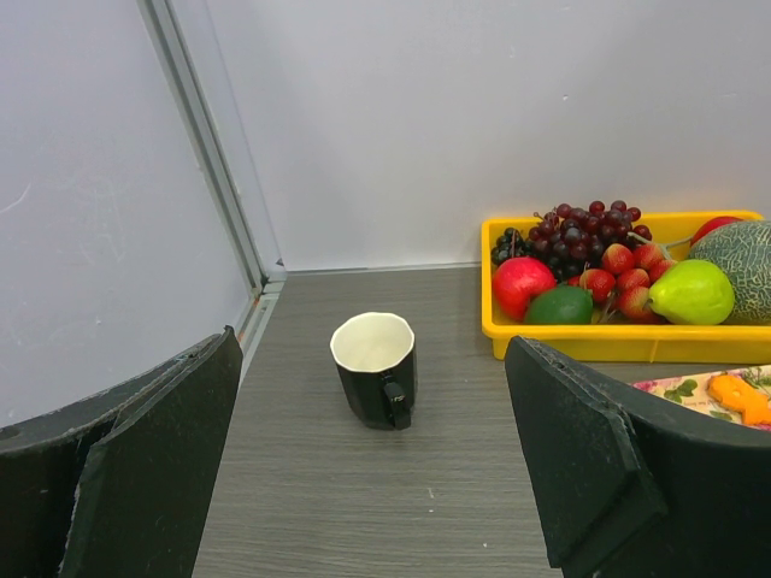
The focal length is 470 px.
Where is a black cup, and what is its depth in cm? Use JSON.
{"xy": [374, 346], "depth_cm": 50.6}
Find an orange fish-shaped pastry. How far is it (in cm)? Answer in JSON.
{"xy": [731, 391], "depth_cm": 46.7}
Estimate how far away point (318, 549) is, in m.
0.418
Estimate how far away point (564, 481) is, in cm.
10.5
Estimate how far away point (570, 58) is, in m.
0.568
